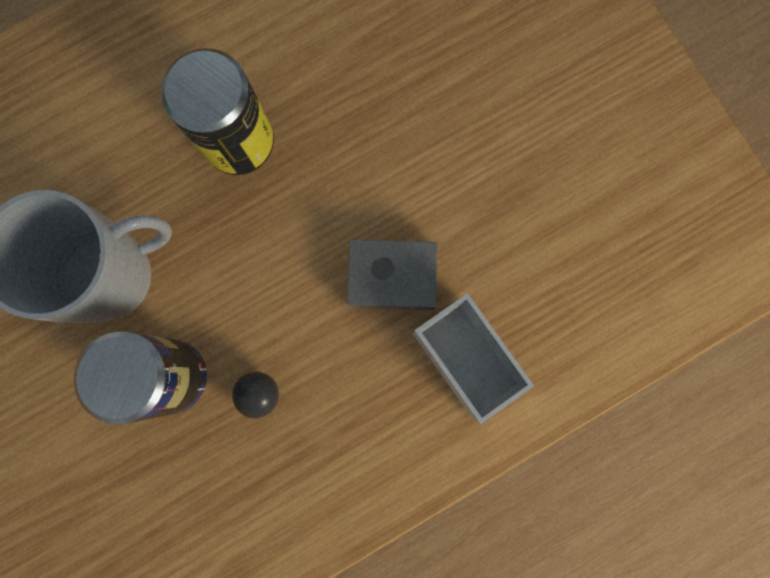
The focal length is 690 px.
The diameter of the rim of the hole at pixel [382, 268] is 2.0 cm.
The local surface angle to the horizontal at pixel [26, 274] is 87°.
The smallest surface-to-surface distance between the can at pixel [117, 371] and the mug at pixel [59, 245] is 2.8 cm.
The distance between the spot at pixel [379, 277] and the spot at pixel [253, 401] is 14.9 cm.
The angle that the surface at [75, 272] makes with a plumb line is 90°.
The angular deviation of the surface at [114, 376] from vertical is 90°.
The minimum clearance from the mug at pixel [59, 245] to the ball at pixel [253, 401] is 11.2 cm.
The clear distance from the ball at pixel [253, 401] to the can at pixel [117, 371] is 2.8 cm.
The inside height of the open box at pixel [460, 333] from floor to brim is 5.0 cm.
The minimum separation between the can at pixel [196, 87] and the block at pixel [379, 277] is 10.9 cm.
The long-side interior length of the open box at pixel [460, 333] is 8.5 cm.
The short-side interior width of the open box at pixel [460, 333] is 4.6 cm.
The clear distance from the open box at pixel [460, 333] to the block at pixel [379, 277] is 0.7 cm.
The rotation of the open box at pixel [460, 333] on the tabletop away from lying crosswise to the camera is 55°.
